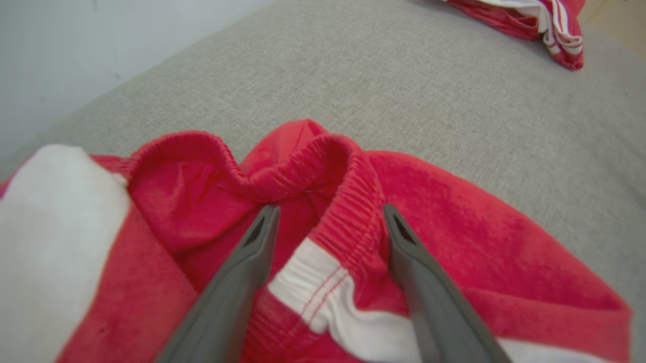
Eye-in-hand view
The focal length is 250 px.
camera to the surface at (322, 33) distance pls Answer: It's about 26.3 cm away.
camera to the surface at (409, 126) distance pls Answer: It's about 18.0 cm away.
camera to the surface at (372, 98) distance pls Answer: It's about 19.8 cm away.
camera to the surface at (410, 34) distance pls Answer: It's about 26.4 cm away.
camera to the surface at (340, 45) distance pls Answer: It's about 24.8 cm away.
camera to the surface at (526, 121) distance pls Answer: It's about 18.9 cm away.
